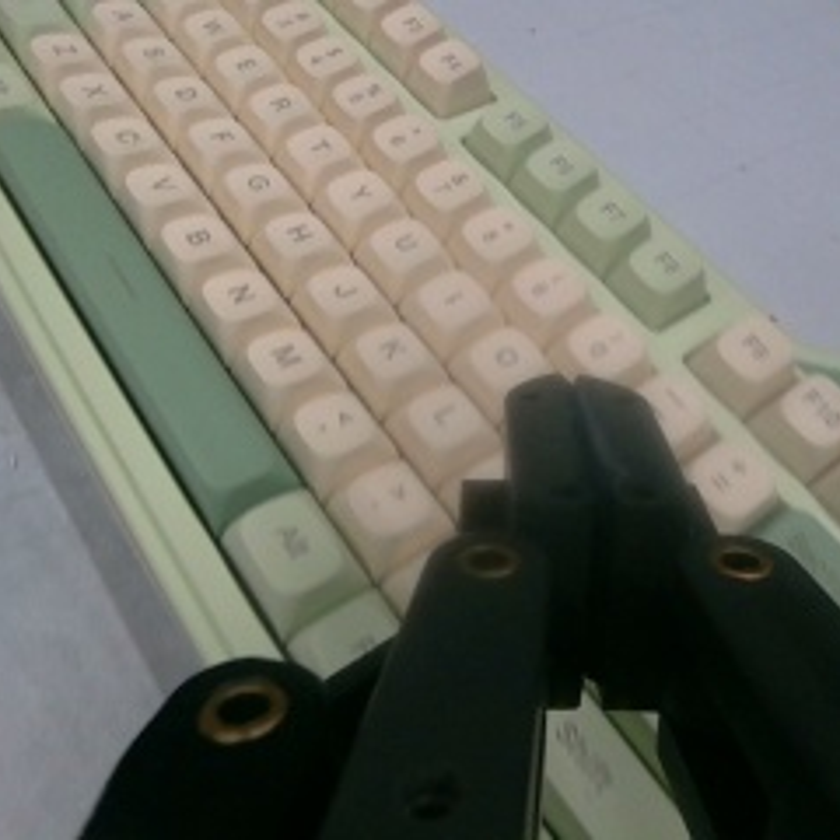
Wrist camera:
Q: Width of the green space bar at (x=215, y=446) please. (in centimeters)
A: ~1.8cm
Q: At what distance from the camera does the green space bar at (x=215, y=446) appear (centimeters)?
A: ~13.9cm
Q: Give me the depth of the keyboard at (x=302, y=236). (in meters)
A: ~0.168m
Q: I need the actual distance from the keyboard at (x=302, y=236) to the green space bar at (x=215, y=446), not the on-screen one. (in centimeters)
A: ~5.5cm
